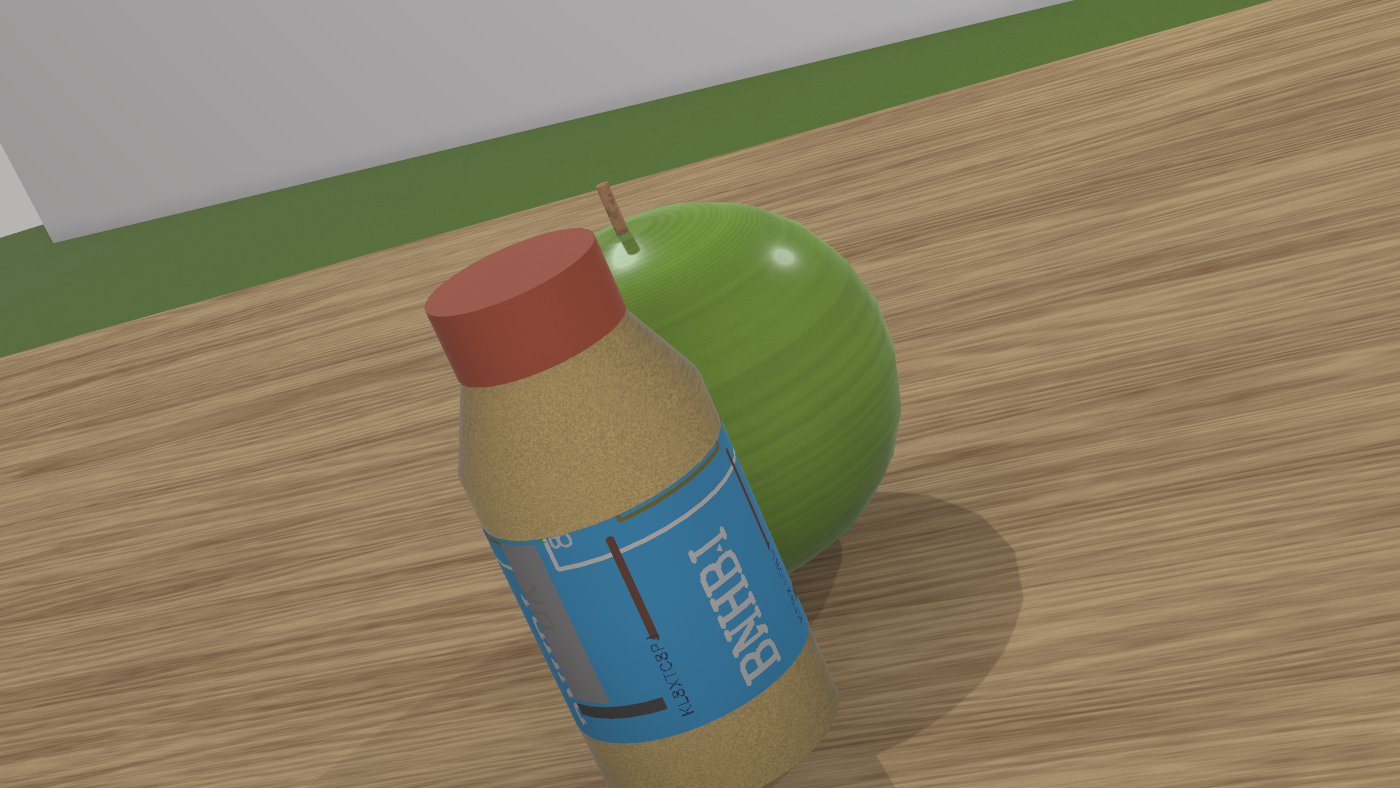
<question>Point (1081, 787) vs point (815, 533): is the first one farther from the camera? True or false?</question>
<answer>false</answer>
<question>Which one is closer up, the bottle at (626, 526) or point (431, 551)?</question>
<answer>bottle at (626, 526)</answer>
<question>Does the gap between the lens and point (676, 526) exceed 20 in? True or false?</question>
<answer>false</answer>
